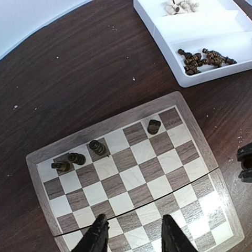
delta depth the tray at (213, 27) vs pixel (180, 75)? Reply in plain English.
The depth offset of the tray at (213, 27) relative to pixel (180, 75) is 6.1 cm.
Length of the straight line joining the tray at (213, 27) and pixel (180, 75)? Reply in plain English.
As the crow flies, the tray at (213, 27) to pixel (180, 75) is 20.4 cm.
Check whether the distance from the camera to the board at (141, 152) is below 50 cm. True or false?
True.
